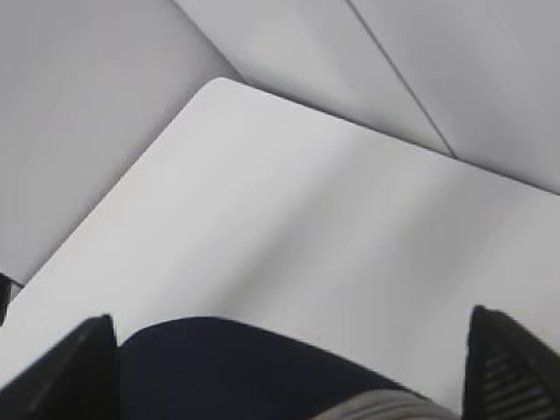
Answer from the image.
Compare the depth of the point at column 158, row 131 and the point at column 355, row 185; which is closer to the camera?
the point at column 355, row 185

Compare the depth of the point at column 395, row 238 and the point at column 112, row 47; which is closer to the camera?
the point at column 395, row 238

Give me the range from the camera to the point at column 430, row 274.
41.8 cm

Distance, the point at column 112, row 47 to the point at column 357, row 72?
35.4 cm

How far would I have to move to get from the point at column 395, row 238 to the point at column 430, row 274 in a straight line?
4.5 cm

How far into the scene is the point at column 357, row 72, counting from the camera?
46.8 cm

Under 21 cm from the camera, the point at column 346, row 318? (yes/no)
no

